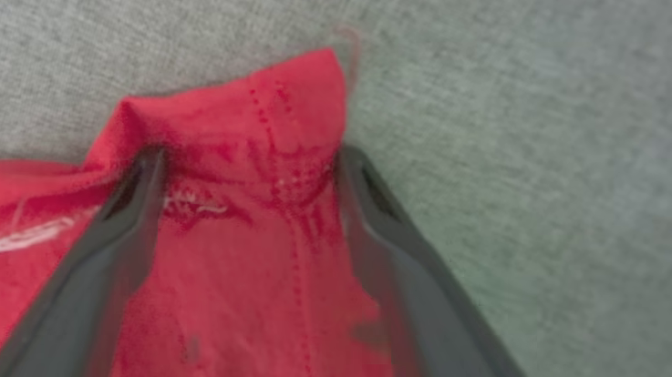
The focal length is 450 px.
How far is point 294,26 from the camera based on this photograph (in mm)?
76

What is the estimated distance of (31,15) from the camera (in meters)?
0.066

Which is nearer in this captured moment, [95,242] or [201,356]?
[95,242]

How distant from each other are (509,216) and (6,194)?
0.097 m

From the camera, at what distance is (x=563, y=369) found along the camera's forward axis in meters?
0.111

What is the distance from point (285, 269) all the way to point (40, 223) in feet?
0.165

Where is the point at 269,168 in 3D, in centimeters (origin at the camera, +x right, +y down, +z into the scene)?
(-1.3, -0.4, 8.5)

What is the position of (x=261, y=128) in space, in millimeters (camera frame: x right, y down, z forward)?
(-14, -11, 82)

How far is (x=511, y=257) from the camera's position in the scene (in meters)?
0.099

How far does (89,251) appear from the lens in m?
0.067

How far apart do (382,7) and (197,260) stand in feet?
0.199

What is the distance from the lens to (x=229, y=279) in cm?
9.2

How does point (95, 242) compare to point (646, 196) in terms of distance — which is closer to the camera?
point (95, 242)

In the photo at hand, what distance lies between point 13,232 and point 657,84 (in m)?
0.128

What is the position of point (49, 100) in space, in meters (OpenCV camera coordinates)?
(-0.051, -0.015, 0.071)

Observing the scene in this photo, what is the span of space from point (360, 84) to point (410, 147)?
0.016 m

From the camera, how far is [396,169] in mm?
88

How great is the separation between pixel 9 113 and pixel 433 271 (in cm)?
7.8

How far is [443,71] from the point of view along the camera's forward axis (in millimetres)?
83

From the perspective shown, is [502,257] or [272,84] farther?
[502,257]

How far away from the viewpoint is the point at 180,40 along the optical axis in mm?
72
